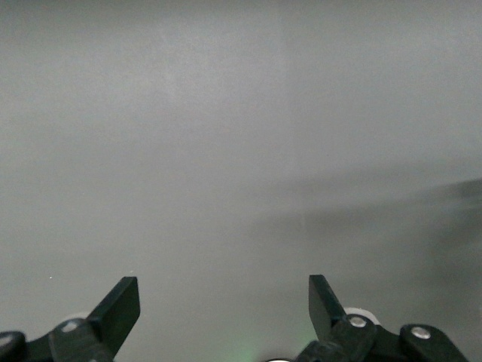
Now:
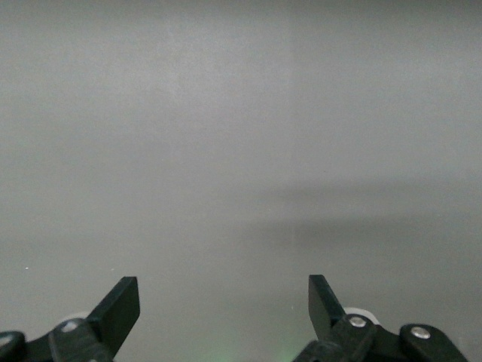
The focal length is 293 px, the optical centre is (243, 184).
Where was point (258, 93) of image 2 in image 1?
[255, 84]
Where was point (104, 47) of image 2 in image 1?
[101, 57]
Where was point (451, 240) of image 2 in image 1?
[462, 210]
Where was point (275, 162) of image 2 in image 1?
[278, 151]
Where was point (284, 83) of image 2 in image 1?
[279, 72]
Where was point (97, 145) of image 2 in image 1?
[104, 152]
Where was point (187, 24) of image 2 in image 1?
[178, 25]
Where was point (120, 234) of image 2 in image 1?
[135, 237]
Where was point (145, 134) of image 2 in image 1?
[149, 137]
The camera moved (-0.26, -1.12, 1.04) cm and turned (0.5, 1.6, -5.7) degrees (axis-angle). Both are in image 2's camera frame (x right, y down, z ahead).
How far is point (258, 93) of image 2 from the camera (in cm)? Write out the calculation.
In image 1: (255, 84)
Lens distortion: small
Without the rotation = (255, 84) rotated by (-0.5, -1.6, 5.7) degrees = (257, 88)
Parallax in y = 88 - 93 = -5 px, too small to triangulate
Depth by eye ≈ 52.3 cm
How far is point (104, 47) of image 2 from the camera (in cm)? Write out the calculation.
In image 1: (101, 57)
Lens distortion: small
Without the rotation = (101, 57) rotated by (-0.5, -1.6, 5.7) degrees = (105, 44)
Parallax in y = 44 - 47 = -3 px, too small to triangulate
Depth by eye ≈ 51.6 cm
